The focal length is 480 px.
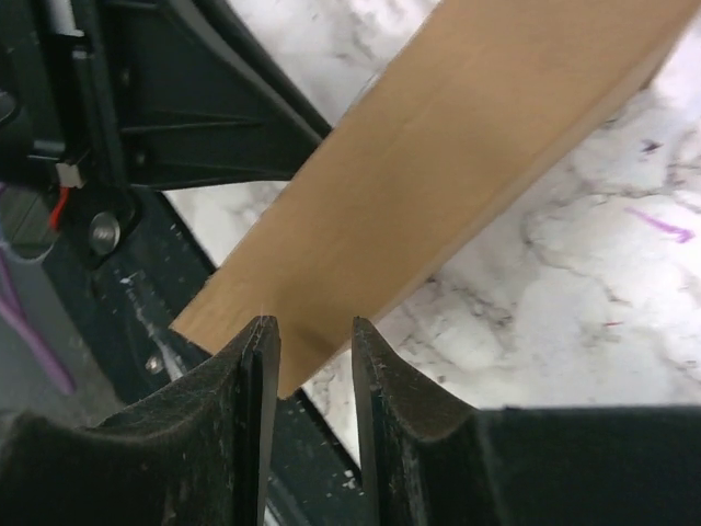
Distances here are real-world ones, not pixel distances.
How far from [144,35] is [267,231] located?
0.07 metres

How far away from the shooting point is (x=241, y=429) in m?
0.09

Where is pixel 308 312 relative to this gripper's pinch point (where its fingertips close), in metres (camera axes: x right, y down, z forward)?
(-0.003, -0.003, 0.012)

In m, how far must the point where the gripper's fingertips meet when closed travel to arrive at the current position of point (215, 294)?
0.04

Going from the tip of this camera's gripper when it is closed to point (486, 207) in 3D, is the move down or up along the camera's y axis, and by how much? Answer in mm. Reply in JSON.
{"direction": "up", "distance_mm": 36}

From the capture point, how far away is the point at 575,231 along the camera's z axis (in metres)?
0.22

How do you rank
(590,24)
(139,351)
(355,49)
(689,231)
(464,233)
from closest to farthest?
(590,24), (464,233), (689,231), (355,49), (139,351)

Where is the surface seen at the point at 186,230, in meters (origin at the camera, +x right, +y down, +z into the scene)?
(-0.110, -0.022, 0.314)

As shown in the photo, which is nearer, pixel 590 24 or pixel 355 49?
pixel 590 24

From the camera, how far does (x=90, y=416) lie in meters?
0.35

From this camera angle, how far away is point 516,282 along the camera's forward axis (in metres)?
0.23

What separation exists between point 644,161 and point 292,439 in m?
0.23

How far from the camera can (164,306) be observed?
31.8 cm

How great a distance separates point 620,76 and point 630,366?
0.14m

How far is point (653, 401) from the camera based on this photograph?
0.21 metres

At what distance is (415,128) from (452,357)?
5.47 inches

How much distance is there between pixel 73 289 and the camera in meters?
0.35

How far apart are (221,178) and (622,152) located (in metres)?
0.17

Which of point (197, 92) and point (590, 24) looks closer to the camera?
point (590, 24)

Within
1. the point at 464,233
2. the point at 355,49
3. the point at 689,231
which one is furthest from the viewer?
the point at 355,49

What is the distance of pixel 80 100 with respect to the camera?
15.2cm

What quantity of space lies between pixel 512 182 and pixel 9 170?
12.95 inches

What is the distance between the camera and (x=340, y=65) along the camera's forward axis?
264 millimetres

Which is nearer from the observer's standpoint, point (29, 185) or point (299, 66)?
point (299, 66)

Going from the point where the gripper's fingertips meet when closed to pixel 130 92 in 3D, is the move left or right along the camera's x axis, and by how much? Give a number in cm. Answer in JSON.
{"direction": "left", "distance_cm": 6.3}

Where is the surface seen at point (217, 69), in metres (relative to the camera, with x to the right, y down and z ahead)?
(-0.045, -0.066, 0.160)

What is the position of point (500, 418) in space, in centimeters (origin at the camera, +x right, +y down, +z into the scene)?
(1.0, 1.1, 3.3)
